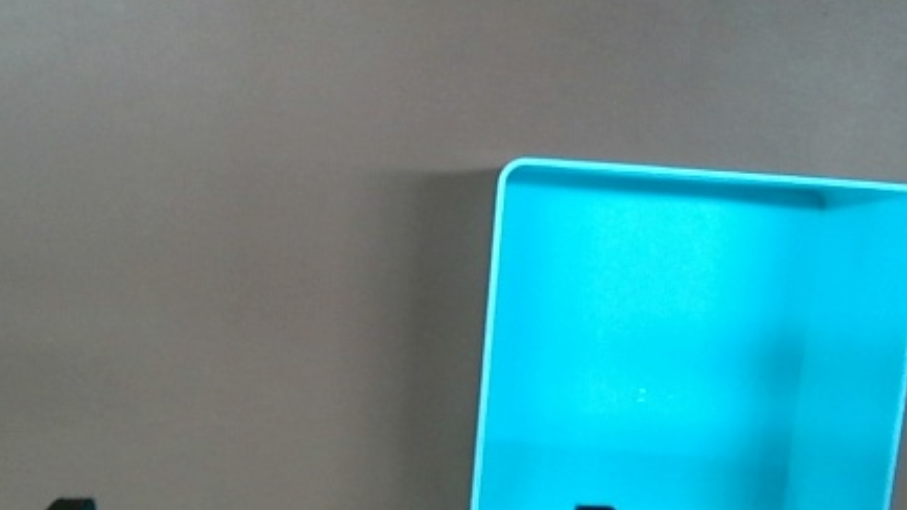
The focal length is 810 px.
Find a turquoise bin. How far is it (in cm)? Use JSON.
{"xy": [694, 421], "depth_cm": 54.7}
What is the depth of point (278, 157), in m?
0.523
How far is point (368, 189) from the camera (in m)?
0.524
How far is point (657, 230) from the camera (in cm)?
52.7
